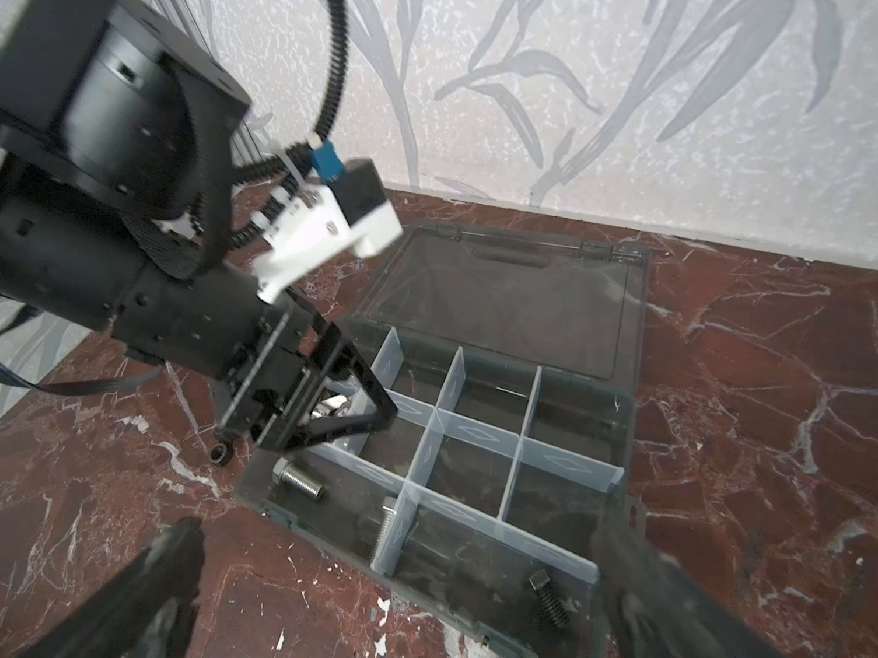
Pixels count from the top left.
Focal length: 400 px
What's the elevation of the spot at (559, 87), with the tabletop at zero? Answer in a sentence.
The spot at (559, 87) is 13.7cm above the tabletop.
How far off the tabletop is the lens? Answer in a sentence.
The lens's height over the tabletop is 37.1cm.
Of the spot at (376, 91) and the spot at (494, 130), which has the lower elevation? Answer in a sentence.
The one that's lower is the spot at (494, 130).
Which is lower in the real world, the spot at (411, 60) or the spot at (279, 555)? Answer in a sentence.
The one that's lower is the spot at (279, 555).
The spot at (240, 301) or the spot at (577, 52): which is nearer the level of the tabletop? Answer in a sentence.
The one that's lower is the spot at (577, 52).
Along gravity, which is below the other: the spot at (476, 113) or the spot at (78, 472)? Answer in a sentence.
Of the spot at (476, 113) and the spot at (78, 472), the spot at (78, 472) is lower.
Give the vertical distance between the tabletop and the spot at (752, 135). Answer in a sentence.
Measured up from the tabletop, the spot at (752, 135) is at 9.7cm.
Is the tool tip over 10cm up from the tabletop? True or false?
true
